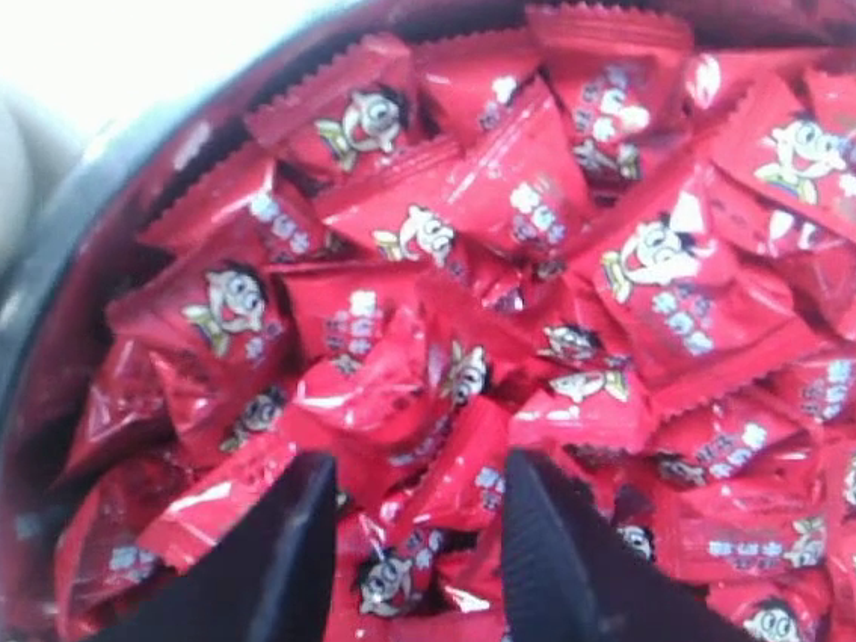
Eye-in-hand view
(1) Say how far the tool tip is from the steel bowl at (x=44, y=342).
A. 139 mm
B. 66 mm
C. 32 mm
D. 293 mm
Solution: B
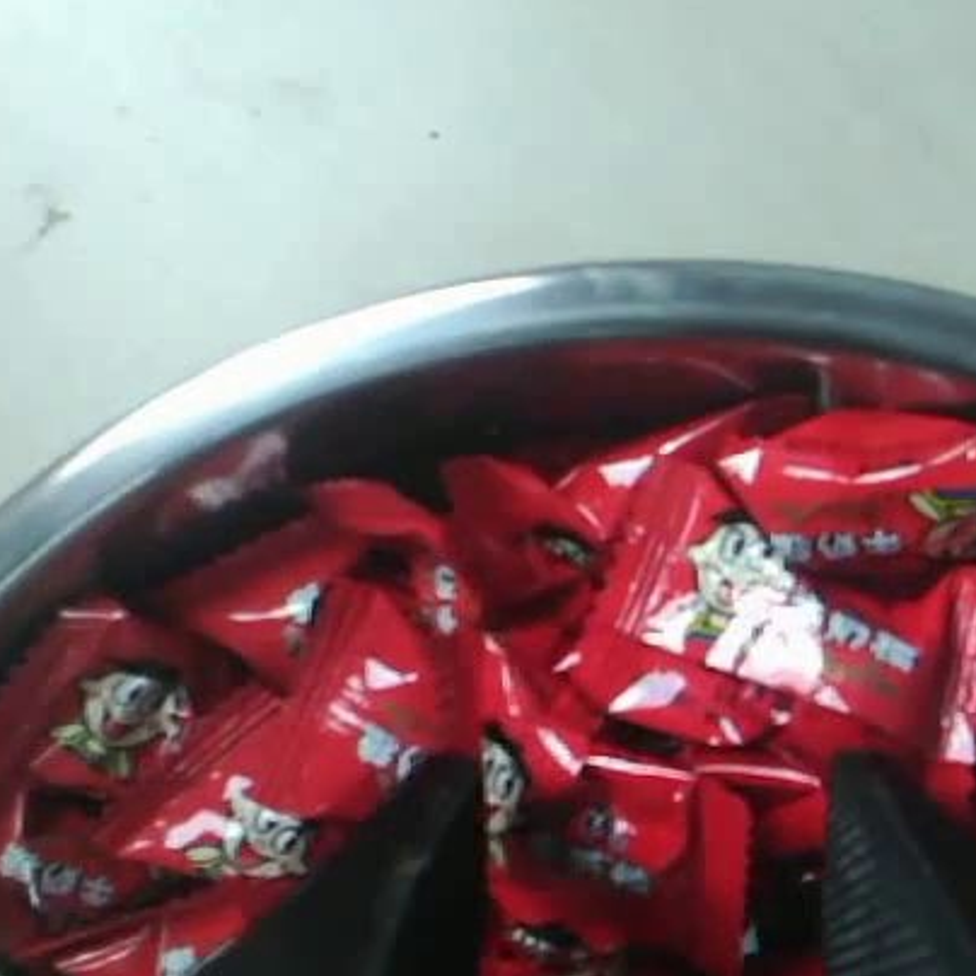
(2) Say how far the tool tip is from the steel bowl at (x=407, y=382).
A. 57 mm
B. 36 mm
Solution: A
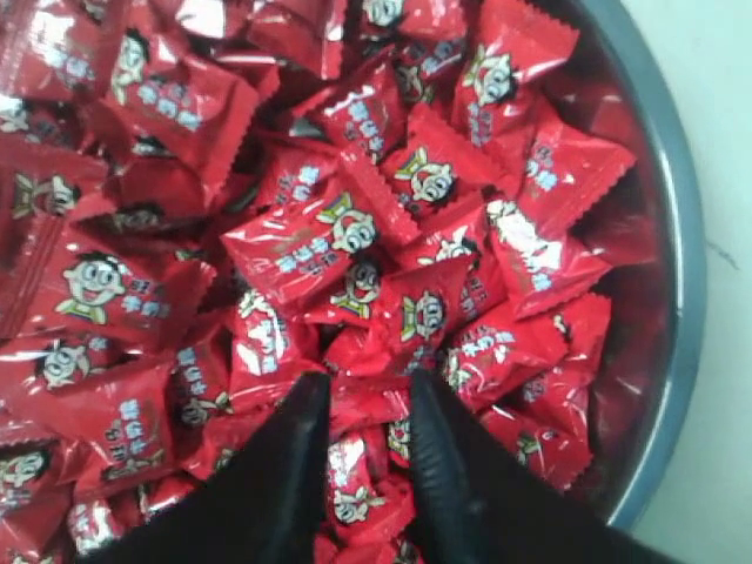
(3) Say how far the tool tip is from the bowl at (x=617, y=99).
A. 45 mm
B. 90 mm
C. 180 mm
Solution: B
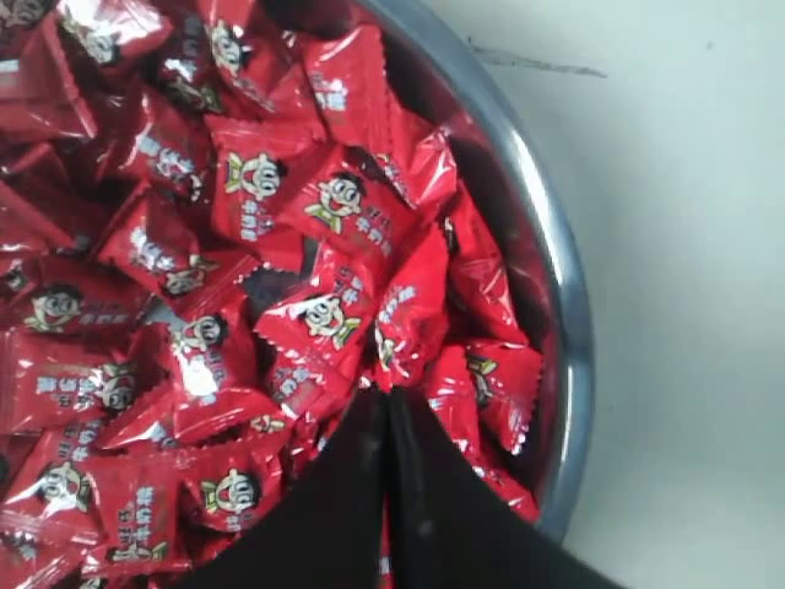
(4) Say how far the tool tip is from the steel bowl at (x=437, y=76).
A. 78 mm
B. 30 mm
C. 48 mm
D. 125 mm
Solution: A
